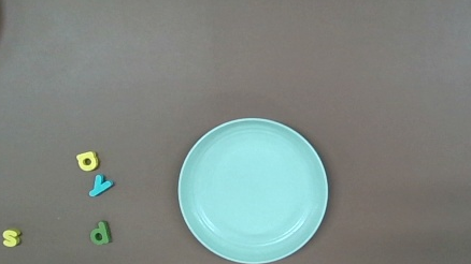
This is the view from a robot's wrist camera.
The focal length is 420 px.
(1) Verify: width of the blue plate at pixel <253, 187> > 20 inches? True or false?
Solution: false
